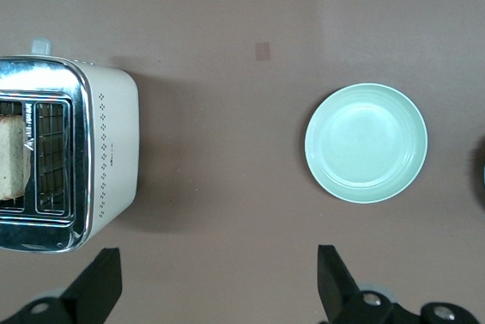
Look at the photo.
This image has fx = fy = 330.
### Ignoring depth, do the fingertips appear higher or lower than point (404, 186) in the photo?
Lower.

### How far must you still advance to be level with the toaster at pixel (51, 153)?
Roughly 257mm.

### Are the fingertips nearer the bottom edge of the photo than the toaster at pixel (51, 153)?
Yes.

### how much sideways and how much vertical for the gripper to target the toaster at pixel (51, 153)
Left by 232mm, up by 8mm.

